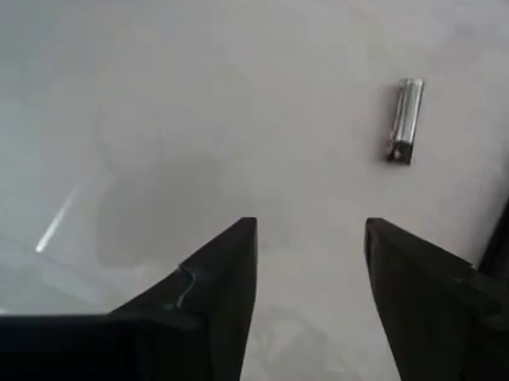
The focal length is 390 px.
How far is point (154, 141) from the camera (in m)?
0.20
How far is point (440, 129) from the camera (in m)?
0.24
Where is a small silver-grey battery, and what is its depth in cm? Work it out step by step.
Location: (410, 86)
Opposite edges: (397, 161), (412, 78)
Size in pixels = √((412 − 397)² + (161 − 78)²) = 84 px
Actual size ≈ 5.2 cm
Distance from the camera = focal length × actual size ÷ size in pixels = 390 × 5.2 ÷ 84 = 24.1 cm
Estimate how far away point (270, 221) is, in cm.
21.6
